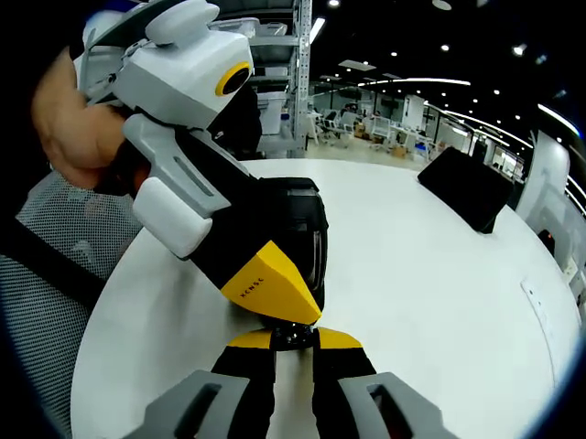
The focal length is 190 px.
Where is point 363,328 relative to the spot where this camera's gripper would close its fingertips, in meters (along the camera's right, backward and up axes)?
(0.048, -0.002, -0.010)

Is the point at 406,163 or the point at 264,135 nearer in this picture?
the point at 264,135

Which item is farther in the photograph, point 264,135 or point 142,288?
point 264,135

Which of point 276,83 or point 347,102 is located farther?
point 347,102

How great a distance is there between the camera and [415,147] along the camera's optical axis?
3.52m

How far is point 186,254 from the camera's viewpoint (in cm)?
7.0

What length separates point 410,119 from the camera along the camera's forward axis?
388.4 cm

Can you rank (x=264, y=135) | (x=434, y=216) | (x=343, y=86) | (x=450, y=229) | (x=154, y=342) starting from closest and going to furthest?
(x=154, y=342) → (x=450, y=229) → (x=434, y=216) → (x=264, y=135) → (x=343, y=86)

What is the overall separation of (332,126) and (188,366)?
4577 millimetres

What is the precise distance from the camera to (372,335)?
0.12 m

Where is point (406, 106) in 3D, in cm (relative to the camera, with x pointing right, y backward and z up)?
(300.8, -379.8, 345.6)

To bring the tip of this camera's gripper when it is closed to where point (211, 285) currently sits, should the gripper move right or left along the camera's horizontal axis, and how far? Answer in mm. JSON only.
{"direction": "left", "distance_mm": 78}

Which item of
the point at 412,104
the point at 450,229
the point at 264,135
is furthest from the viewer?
the point at 412,104

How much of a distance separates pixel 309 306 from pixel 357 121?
197.16 inches

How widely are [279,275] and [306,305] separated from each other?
0.02 m

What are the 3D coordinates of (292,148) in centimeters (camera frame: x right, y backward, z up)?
(-1.3, -84.2, 39.5)

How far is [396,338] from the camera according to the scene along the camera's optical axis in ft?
0.39

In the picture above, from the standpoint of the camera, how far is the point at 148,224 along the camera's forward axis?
61mm

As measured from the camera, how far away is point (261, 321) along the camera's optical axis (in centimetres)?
13.1

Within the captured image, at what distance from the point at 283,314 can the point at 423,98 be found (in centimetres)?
613.0

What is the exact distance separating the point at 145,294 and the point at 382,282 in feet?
0.73

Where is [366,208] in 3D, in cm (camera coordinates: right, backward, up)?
(10.6, -27.3, 3.8)

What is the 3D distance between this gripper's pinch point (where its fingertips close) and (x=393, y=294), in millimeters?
88

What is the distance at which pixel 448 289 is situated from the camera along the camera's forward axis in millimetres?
152

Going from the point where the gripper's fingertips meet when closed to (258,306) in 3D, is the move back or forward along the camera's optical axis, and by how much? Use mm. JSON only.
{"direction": "back", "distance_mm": 45}

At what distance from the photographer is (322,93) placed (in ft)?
14.31

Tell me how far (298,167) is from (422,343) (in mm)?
383
